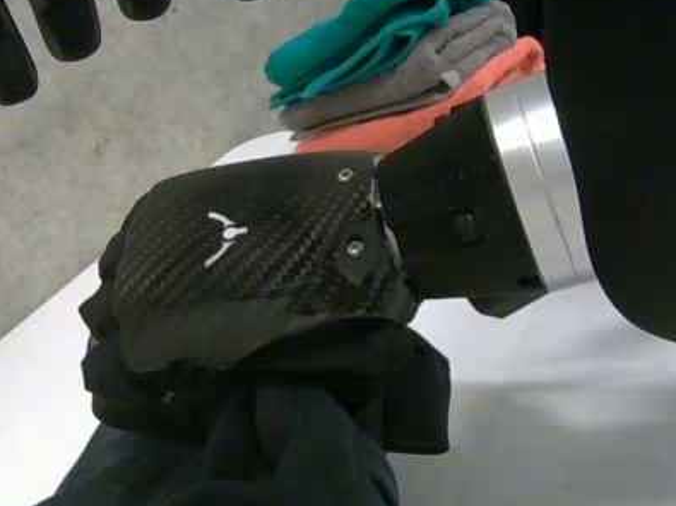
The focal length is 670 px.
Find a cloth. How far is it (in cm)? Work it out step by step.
Position in the image: (450, 52)
Endpoints: (311, 131), (514, 21)
Apparent span = √((514 - 311)² + (131 - 21)²) = 231 px
True span ≈ 21.6 cm
Depth = focal length · true span / apparent span = 670 · 21.6 / 231 = 62.6 cm
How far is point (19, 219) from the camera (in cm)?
73.3
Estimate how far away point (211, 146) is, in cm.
97.4
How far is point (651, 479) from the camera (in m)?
0.25
